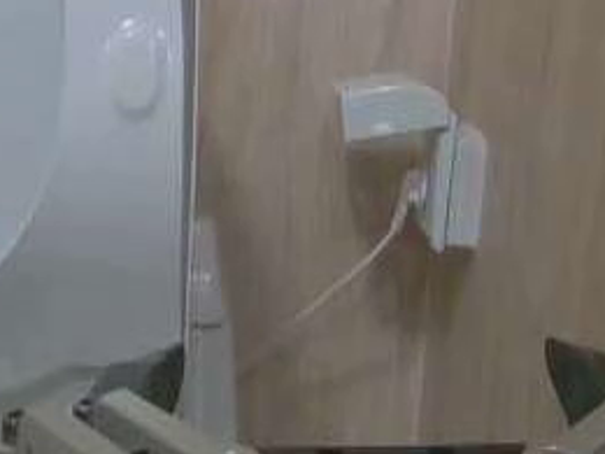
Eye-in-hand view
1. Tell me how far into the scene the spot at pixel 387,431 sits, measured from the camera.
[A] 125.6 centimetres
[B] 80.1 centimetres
[B] 80.1 centimetres
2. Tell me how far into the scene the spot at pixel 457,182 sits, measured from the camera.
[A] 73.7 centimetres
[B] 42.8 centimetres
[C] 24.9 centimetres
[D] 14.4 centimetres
[A] 73.7 centimetres
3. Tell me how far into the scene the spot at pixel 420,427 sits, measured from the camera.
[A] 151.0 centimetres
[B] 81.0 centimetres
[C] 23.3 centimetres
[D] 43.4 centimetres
[B] 81.0 centimetres
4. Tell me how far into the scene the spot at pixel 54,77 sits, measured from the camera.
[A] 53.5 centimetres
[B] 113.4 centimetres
[A] 53.5 centimetres
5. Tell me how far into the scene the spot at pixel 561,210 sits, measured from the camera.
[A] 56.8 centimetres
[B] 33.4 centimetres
[A] 56.8 centimetres
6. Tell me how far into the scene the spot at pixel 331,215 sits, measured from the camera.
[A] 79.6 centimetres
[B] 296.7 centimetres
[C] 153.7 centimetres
[A] 79.6 centimetres
